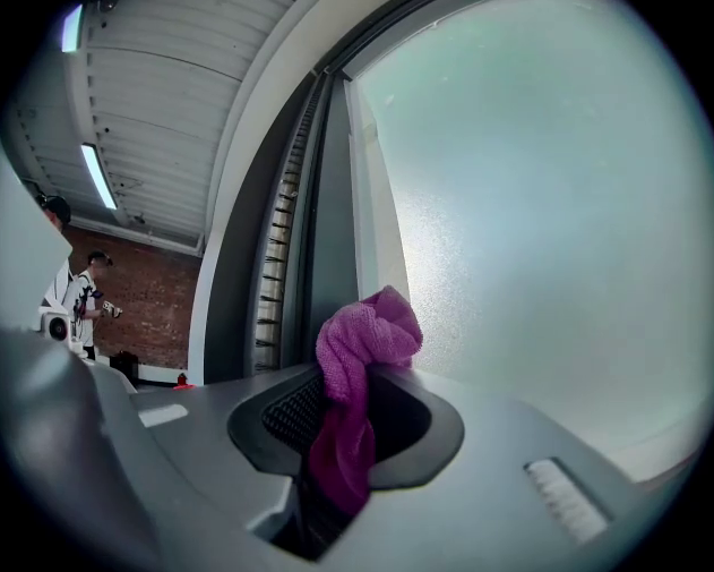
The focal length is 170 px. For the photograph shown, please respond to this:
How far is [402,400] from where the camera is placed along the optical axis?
70 millimetres

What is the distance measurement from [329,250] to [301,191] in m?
0.061

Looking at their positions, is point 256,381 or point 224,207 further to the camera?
point 224,207

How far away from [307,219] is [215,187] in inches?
101.66

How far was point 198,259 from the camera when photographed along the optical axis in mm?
2896

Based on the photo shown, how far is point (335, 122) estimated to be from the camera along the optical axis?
198mm

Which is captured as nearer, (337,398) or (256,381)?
(256,381)

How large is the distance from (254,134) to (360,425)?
6.182 feet

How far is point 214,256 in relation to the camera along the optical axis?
2335 millimetres

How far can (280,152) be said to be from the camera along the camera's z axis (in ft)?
0.521

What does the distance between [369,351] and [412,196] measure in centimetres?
13.4

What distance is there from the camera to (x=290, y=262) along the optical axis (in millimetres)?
119

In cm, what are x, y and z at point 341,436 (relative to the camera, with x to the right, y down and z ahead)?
(-0.9, 8.7, 8.2)

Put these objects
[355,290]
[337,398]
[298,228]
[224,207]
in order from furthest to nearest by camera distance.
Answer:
[224,207]
[355,290]
[298,228]
[337,398]

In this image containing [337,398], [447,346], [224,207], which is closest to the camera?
[337,398]

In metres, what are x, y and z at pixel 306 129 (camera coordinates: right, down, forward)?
(-0.063, -0.194, 0.162)

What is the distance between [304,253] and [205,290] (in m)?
3.047

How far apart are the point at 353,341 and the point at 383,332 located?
18 mm

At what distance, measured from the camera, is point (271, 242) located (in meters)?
0.120

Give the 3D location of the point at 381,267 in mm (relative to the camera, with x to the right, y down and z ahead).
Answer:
(21, -15, 144)

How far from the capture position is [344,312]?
4.04 inches

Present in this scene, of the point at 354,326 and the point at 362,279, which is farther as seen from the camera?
the point at 362,279

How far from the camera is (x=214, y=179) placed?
1.496 m
